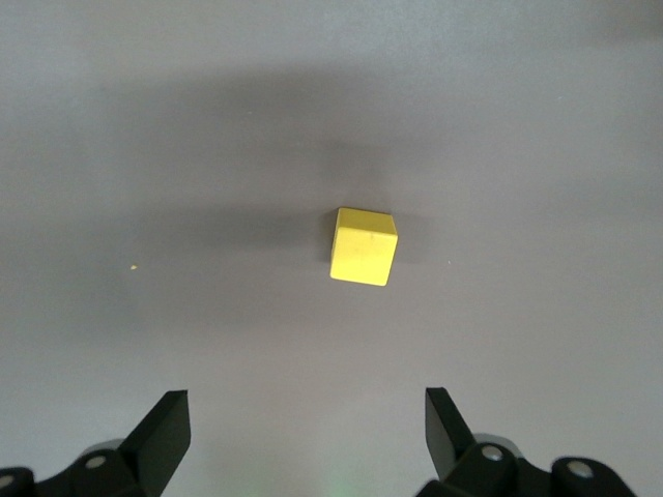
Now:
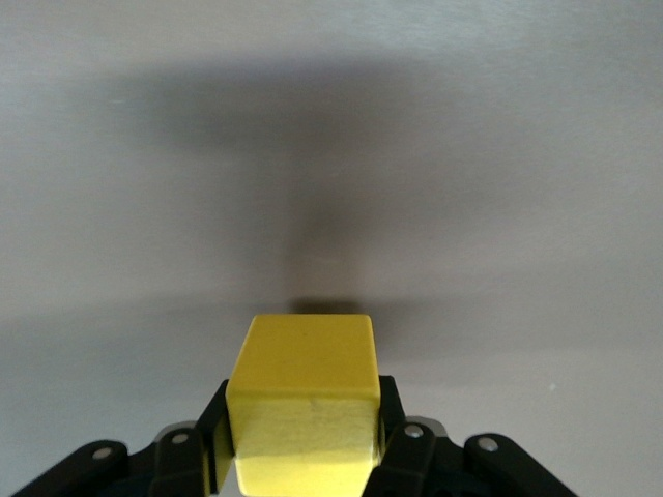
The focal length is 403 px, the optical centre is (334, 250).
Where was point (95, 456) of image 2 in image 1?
on the gripper
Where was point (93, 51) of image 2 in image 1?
[245, 90]
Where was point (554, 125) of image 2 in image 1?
[446, 133]
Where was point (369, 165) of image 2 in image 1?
[365, 147]
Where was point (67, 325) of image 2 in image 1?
[204, 225]
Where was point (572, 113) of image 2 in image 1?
[453, 128]
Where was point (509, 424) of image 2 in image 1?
[431, 285]
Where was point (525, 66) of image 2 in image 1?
[433, 108]
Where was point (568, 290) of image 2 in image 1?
[456, 211]
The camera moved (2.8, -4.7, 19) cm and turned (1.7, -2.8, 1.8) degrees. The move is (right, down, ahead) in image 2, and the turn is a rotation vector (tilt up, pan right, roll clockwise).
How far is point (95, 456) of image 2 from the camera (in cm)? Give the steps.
Match in image 1: it moves with the camera, so can't triangulate
Estimated depth ≈ 10.3 cm
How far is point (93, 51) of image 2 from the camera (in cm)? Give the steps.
Match in image 1: (245, 90)
Lens distortion: small
Without the rotation = (245, 90) rotated by (-1.7, 2.8, -1.8) degrees = (262, 108)
Disparity in x = 262 - 93 = 169 px
Pixels from centre = 262 - 334 = -72 px
Depth = (focal length · move right - pixels from centre · move ahead) / disparity = (403 · 2.8 - (-72) · 19) / 169 = (1128.4 - (-1368)) / 169 = 2496.4 / 169 = 14.8 cm
